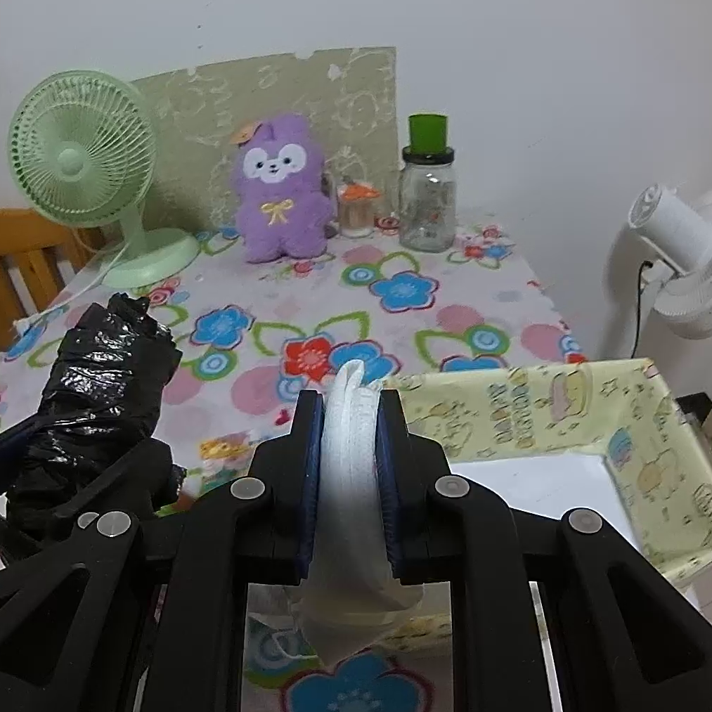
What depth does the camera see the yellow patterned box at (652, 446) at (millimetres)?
219
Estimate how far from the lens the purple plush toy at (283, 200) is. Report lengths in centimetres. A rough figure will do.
58
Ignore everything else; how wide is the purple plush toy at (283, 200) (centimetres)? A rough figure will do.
12
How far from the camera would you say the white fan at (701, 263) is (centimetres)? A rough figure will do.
54
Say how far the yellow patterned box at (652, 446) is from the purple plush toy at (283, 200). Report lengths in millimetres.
518
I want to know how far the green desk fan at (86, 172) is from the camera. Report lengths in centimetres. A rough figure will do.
45
